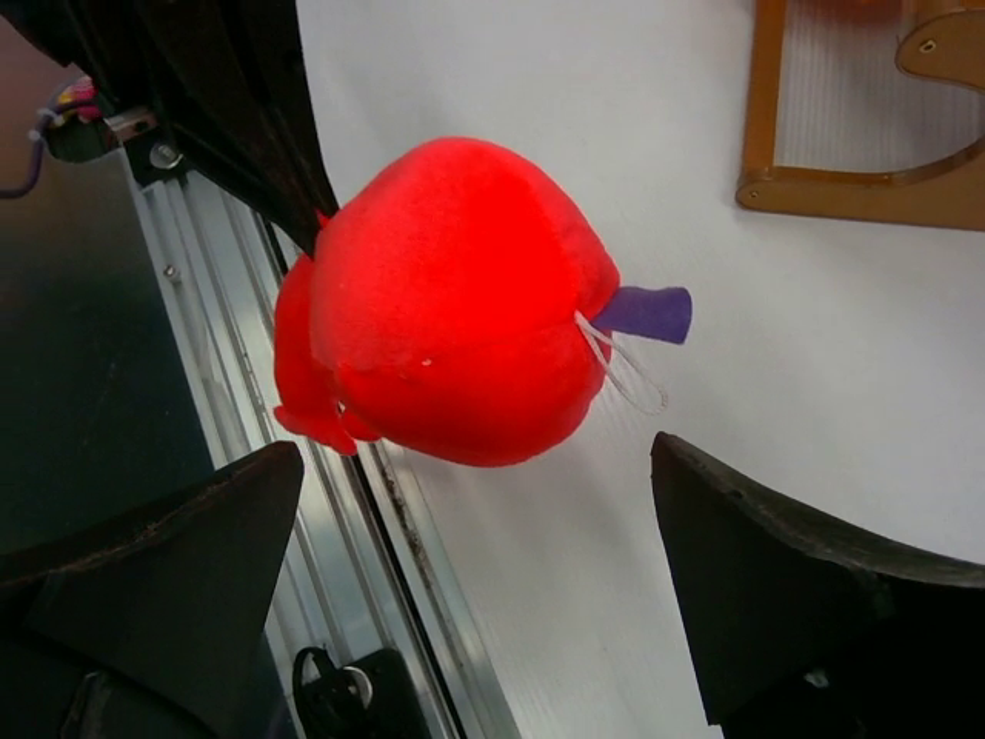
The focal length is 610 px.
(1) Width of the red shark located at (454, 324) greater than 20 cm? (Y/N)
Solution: N
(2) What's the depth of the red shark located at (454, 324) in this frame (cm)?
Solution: roughly 17.8 cm
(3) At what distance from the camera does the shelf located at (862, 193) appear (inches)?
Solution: roughly 14.8 in
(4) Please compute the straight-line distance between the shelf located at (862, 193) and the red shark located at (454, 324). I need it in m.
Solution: roughly 0.328 m
